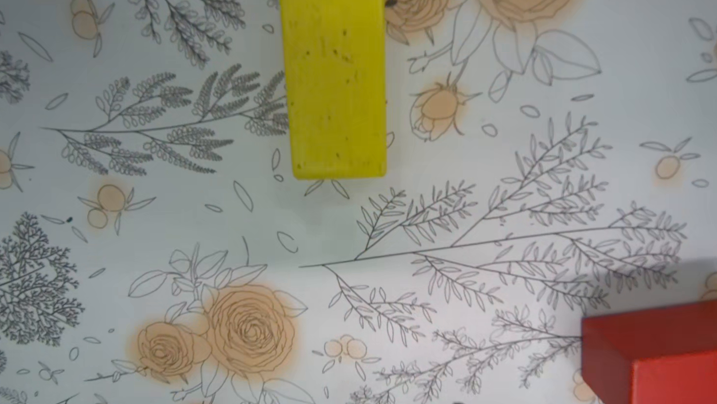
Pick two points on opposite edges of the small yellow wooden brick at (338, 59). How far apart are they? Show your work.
Real span ~ 2.9 cm
Edges: (284, 61), (384, 59)
Apparent span = sqrt((384 - 284)**2 + (61 - 59)**2) = 100 px
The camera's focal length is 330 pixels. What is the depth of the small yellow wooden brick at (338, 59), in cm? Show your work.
Depth = focal length * real span / apparent span = 330 * 2.9 / 100 = 9.6 cm
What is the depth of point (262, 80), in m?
0.124
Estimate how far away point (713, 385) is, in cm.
11.5
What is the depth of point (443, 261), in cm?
13.8
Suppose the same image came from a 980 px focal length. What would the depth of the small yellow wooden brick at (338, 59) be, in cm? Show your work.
Depth = focal length * real span / apparent span = 980 * 2.9 / 100 = 28.4 cm
